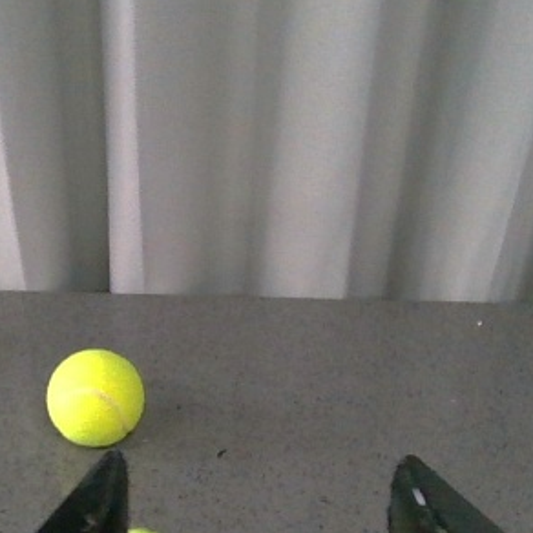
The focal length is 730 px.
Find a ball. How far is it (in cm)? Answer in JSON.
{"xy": [95, 387], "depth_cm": 48.7}
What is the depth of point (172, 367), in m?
0.607
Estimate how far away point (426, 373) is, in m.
0.609
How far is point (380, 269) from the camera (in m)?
0.749
